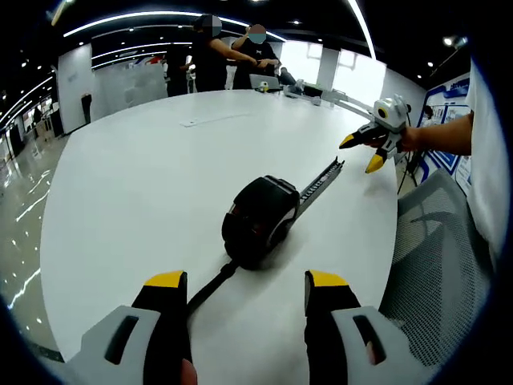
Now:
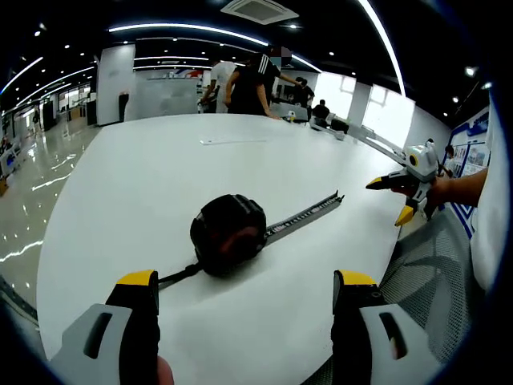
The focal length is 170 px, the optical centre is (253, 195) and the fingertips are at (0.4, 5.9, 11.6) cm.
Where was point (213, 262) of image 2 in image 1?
[252, 256]
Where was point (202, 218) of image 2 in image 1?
[234, 210]
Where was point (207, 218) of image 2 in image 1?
[242, 209]
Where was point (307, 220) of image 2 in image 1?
[319, 189]
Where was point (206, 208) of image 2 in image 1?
[239, 198]
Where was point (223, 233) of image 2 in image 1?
[267, 222]
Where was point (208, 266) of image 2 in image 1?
[246, 262]
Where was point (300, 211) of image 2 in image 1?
[310, 182]
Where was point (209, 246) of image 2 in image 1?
[251, 240]
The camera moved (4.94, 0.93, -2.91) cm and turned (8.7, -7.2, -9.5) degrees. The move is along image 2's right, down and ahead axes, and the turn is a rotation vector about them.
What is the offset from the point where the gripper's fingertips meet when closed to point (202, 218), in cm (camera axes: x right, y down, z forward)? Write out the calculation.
Same point in image 1: (234, 210)
Lens distortion: small
With the camera's turn undone = (234, 210) rotated by (-8.7, 7.2, 9.5) degrees = (251, 235)
Disparity in x = 251 − 202 = 49 px
Pixels from centre = 251 − 253 = -2 px
Depth = (focal length × move right − pixels from centre × move ahead) / disparity = (170 × 4.94 − (-2) × (-2.91)) / 49 = (839.8 − 5.82) / 49 = 833.98 / 49 = 17.0 cm
Right of the camera ≈ -5.3 cm
Down from the camera ≈ 2.4 cm
From the fingertips = (right, down, depth) − fingertips = (-5.3, 2.4, 17.0) − (0.4, 5.9, 11.6) = (-5.7, -3.5, 5.4) cm
If I closed now, would that point be between the fingertips? no
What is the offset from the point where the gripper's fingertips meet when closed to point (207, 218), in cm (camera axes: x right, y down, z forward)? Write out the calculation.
Same point in image 1: (242, 209)
Lens distortion: small
With the camera's turn undone = (242, 209) rotated by (-8.7, 7.2, 9.5) degrees = (259, 235)
Disparity in x = 259 − 207 = 52 px
Pixels from centre = 259 − 253 = 6 px
Depth = (focal length × move right − pixels from centre × move ahead) / disparity = (170 × 4.94 − 6 × (-2.91)) / 52 = (839.8 − (-17.46)) / 52 = 857.26 / 52 = 16.5 cm
Right of the camera ≈ -4.6 cm
Down from the camera ≈ 2.3 cm
From the fingertips = (right, down, depth) − fingertips = (-4.6, 2.3, 16.5) − (0.4, 5.9, 11.6) = (-5.0, -3.6, 4.9) cm
If I closed now, would that point be between the fingertips? no
